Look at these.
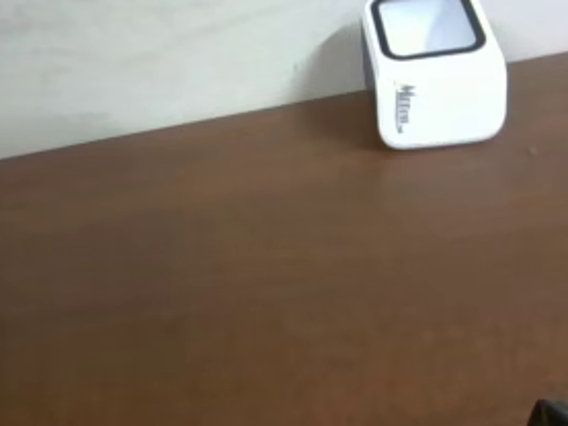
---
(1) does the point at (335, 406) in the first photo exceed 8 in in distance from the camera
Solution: yes
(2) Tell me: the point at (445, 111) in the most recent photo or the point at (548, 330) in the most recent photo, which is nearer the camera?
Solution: the point at (548, 330) in the most recent photo
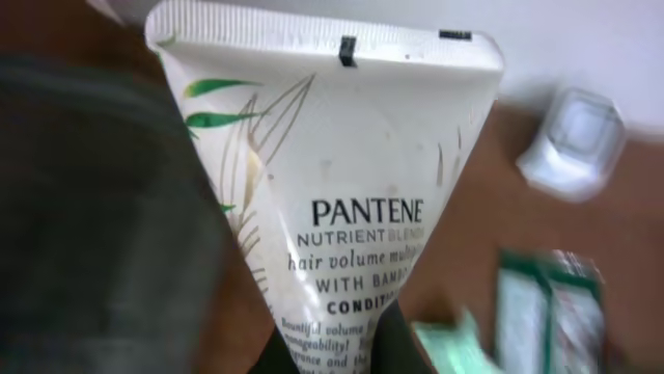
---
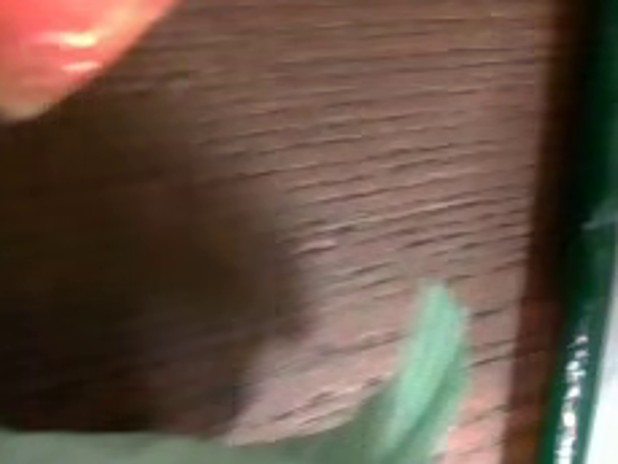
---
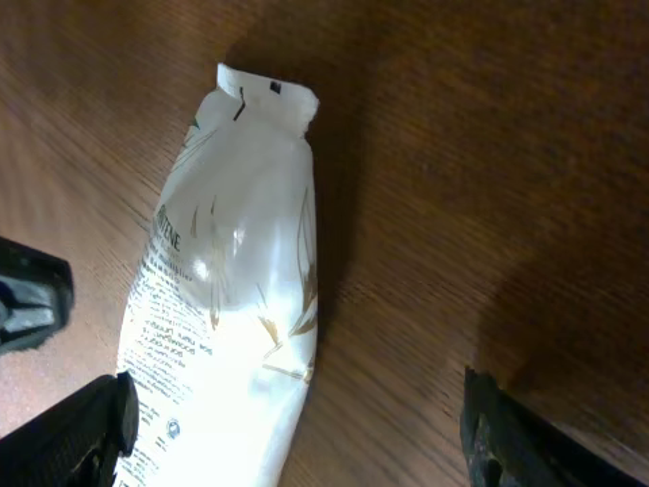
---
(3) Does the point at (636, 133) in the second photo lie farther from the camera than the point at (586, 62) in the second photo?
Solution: yes
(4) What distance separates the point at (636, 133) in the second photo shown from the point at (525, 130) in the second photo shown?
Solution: 7.7 in
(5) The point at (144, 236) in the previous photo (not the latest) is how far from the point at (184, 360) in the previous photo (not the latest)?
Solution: 0.6 in
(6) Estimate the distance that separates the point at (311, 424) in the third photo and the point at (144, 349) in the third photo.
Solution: 1.0 in
